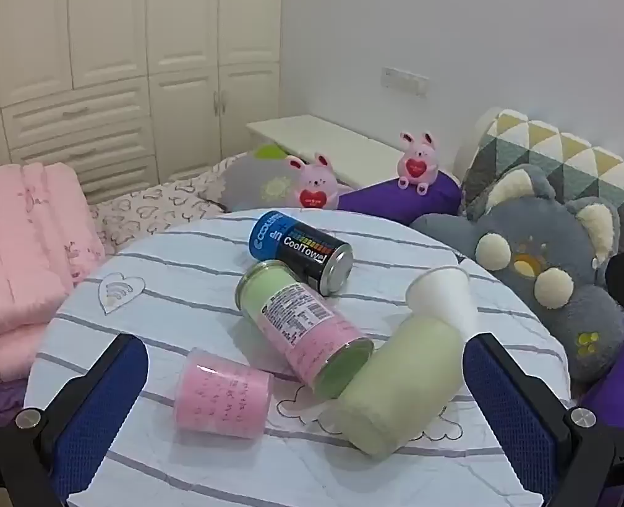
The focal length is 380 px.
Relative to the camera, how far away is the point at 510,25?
37.27 inches

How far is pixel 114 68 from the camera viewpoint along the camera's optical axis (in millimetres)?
1506

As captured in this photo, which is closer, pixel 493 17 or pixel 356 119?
pixel 493 17

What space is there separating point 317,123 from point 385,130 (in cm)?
40.3

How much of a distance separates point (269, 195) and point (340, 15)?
3.218 feet

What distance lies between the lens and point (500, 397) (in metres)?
0.086

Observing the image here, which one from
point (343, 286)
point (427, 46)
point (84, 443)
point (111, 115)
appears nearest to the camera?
point (84, 443)

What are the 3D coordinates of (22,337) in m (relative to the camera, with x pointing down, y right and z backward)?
(0.186, -0.594, -0.610)

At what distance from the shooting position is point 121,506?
21.0 cm

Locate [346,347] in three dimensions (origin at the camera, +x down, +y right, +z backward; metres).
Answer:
(0.073, 0.027, -0.292)

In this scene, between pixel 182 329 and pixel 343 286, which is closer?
pixel 182 329

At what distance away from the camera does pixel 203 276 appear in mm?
442

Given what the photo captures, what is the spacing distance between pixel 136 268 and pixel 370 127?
1.422 metres

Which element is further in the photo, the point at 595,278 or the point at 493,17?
the point at 493,17

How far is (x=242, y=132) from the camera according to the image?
2130 millimetres

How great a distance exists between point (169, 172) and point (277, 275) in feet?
6.037

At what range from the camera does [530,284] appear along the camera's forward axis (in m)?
0.770

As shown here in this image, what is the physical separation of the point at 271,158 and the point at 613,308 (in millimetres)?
1243

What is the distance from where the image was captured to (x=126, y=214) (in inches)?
53.48

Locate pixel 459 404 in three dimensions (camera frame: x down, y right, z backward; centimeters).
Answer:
(13.8, 13.4, -31.0)

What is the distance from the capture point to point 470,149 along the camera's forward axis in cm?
104.4

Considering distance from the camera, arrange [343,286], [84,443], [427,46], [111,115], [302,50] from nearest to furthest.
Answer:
[84,443]
[343,286]
[427,46]
[111,115]
[302,50]

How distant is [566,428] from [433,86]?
1.458 metres
